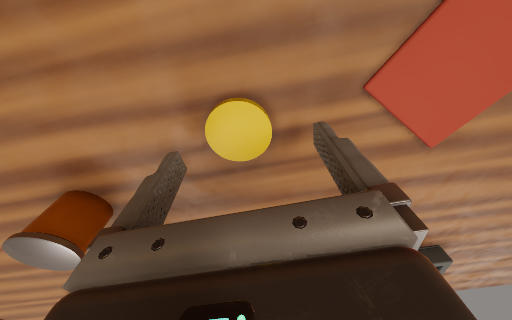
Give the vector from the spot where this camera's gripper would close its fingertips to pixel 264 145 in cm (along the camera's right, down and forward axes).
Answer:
(1.6, -0.3, 2.1)

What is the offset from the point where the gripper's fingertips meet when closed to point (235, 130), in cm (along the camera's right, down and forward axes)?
(-1.0, -1.6, 1.1)

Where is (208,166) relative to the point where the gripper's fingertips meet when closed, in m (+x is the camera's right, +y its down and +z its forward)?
(-0.042, 0.017, 0.044)

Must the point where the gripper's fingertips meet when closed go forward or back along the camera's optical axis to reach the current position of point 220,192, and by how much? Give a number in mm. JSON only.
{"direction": "forward", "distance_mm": 67}

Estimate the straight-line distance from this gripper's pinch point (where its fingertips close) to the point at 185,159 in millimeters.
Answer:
75

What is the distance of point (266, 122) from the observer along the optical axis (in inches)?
6.34

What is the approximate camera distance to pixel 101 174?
19.9 centimetres

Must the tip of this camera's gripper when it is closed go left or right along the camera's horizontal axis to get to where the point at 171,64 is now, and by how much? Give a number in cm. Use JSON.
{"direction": "left", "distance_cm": 5.6}

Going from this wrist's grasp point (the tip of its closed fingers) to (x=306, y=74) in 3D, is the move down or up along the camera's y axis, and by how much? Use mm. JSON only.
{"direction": "up", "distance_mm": 58}

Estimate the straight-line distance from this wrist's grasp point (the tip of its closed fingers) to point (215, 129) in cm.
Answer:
3.3

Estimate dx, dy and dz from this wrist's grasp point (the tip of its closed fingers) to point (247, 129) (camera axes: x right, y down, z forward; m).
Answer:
(0.001, -0.017, 0.010)

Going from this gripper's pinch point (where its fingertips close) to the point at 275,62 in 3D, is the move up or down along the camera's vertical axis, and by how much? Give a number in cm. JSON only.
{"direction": "up", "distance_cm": 6.5}

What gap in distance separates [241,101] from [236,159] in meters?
0.058

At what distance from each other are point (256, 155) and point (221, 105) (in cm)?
5.8

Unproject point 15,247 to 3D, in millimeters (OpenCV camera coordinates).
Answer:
(-217, 79, 167)

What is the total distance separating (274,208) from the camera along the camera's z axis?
0.068 metres

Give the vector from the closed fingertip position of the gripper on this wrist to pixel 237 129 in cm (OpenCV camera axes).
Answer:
(-0.8, -1.7, 1.0)

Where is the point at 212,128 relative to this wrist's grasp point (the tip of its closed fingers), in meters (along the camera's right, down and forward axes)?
(-0.030, -0.017, 0.009)

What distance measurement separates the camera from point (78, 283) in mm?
60

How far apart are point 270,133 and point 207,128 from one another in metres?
0.056
